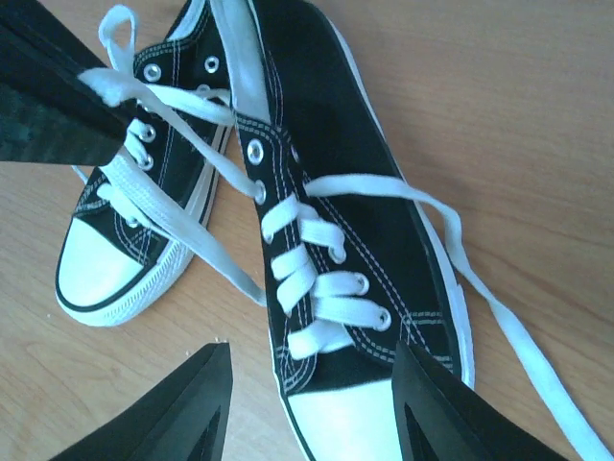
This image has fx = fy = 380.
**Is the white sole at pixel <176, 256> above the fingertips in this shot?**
Yes.

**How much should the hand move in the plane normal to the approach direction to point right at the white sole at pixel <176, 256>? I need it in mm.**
Move the gripper 81 mm left and 38 mm down.

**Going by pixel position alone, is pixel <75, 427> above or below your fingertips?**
In the photo, pixel <75, 427> is below the fingertips.

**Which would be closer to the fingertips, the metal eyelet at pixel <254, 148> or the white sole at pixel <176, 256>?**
It's the metal eyelet that's closer.

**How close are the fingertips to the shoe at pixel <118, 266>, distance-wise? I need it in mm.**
It measures 157 mm.

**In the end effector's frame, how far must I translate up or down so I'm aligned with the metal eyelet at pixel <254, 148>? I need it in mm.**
It's 34 mm up in the gripper's frame.

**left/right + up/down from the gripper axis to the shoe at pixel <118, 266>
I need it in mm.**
To center the shoe at pixel <118, 266> on the tool axis, the gripper moves 109 mm left and 37 mm down.

